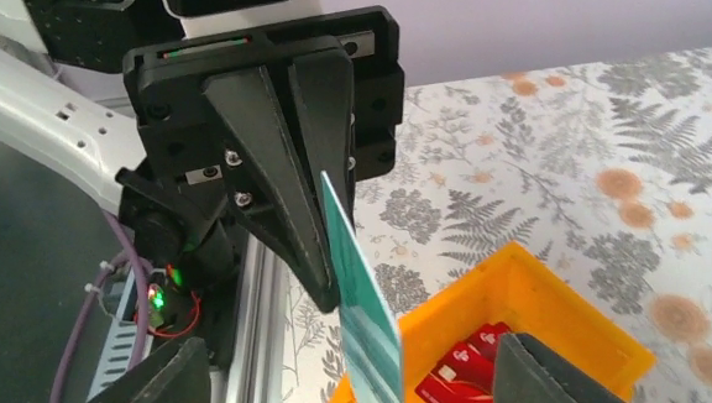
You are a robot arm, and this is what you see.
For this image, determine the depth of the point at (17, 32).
It's about 0.289 metres away.
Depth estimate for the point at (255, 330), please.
0.466 metres from the camera.
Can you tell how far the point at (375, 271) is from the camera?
The point at (375, 271) sits about 0.490 metres away.
